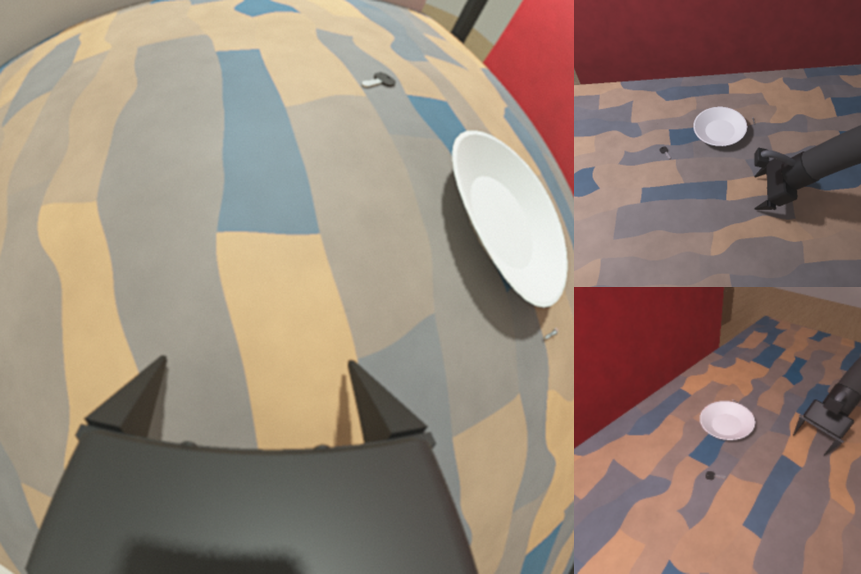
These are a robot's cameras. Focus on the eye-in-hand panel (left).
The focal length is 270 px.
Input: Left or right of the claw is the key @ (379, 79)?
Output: Confirmed: right.
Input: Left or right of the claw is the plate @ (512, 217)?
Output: Confirmed: right.
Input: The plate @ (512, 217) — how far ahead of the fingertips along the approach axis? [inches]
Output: The plate @ (512, 217): 2.6 in.
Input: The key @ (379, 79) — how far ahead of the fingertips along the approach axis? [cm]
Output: The key @ (379, 79) is 14.7 cm ahead.
